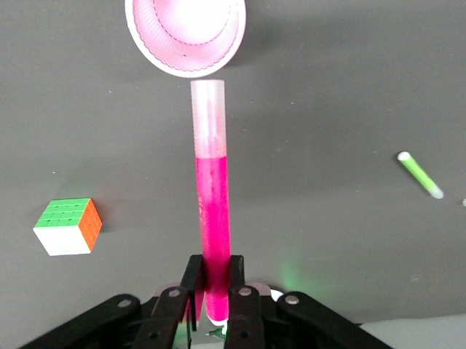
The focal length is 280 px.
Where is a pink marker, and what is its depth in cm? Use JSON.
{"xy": [207, 92], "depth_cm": 12.6}
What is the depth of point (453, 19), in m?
0.318
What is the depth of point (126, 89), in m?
0.336
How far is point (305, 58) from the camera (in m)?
0.331
